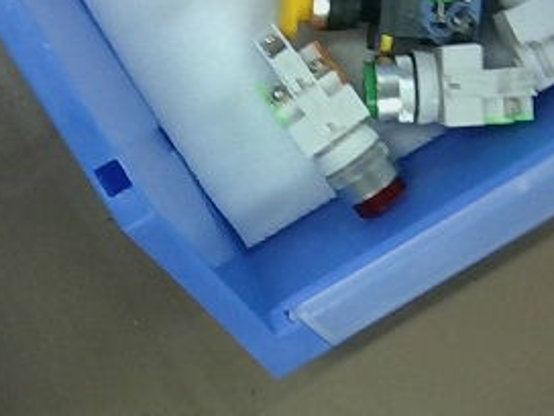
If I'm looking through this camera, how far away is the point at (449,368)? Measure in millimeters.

The depth is 432 mm.

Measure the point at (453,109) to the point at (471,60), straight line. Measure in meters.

~0.020 m

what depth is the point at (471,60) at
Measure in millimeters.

Close to 362 mm.

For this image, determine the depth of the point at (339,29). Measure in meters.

Maybe 0.373 m.

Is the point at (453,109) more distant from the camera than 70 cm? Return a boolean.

False

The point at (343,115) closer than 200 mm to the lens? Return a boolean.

False

